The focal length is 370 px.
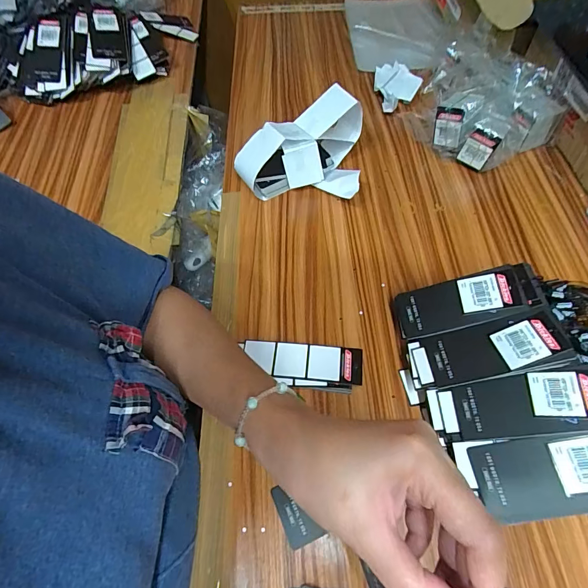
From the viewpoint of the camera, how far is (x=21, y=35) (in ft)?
2.037

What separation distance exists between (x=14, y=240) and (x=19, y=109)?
1.930ft

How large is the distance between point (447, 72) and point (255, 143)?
313 millimetres

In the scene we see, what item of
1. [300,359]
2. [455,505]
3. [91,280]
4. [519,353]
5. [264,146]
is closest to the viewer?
[455,505]

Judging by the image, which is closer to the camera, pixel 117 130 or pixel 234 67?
pixel 117 130

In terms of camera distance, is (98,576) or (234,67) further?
(234,67)

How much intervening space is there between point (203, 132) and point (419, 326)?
0.479 m

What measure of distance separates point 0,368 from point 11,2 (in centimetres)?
79.3

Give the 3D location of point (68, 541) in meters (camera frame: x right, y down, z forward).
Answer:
(-0.109, 0.119, 0.177)

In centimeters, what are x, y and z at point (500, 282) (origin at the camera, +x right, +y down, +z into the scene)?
(19.1, -1.0, 33.8)

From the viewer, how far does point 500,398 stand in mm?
305

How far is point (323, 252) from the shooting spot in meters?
0.439

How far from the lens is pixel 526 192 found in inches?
18.82

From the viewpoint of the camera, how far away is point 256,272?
43.6 cm

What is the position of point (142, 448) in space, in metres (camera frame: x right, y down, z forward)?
(-0.087, 0.089, 0.211)

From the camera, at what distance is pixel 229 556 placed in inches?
11.75

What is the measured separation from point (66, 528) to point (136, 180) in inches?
17.58

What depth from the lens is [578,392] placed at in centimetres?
28.3

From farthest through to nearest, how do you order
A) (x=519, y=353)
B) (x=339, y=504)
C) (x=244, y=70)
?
(x=244, y=70) > (x=519, y=353) > (x=339, y=504)

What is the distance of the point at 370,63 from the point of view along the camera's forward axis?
71.8cm

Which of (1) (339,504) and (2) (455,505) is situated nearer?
(2) (455,505)

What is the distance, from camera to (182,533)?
281mm

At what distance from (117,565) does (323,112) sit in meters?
0.473
